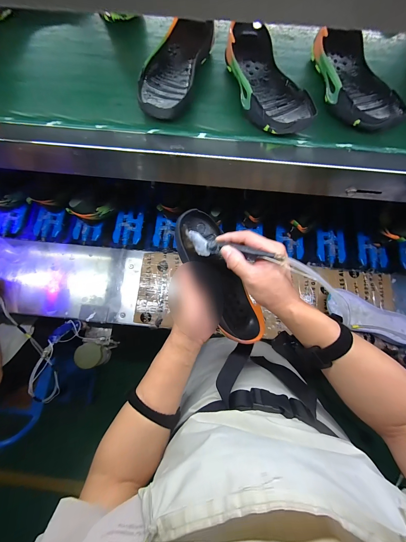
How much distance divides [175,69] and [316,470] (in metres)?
0.597

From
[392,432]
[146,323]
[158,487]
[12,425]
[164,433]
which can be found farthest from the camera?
[12,425]

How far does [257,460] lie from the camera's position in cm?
20.1

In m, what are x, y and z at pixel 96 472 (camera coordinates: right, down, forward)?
(-0.147, 0.277, 0.313)

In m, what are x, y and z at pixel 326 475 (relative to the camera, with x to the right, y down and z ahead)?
(0.104, 0.172, 0.189)

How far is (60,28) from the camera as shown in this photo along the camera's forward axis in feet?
1.560

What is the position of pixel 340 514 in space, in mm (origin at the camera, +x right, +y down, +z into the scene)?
(98, 172, 158)

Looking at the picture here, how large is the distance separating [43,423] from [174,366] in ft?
3.782

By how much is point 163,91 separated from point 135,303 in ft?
1.767

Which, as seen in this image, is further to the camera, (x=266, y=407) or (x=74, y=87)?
(x=74, y=87)

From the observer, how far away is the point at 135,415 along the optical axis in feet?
1.124

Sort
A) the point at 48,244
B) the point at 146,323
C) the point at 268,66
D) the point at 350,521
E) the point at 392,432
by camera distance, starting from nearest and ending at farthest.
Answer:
the point at 350,521 < the point at 392,432 < the point at 268,66 < the point at 146,323 < the point at 48,244

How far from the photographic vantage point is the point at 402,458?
277 mm

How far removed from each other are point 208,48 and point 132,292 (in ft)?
1.988

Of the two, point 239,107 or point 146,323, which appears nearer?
point 239,107

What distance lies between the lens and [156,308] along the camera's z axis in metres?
0.707

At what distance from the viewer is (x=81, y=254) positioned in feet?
2.534

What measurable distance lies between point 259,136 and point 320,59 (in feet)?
0.646

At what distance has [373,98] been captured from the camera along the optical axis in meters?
0.403

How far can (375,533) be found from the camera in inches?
6.00

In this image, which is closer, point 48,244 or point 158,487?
point 158,487

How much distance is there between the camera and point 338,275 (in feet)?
2.413

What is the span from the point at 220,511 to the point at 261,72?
1.939ft
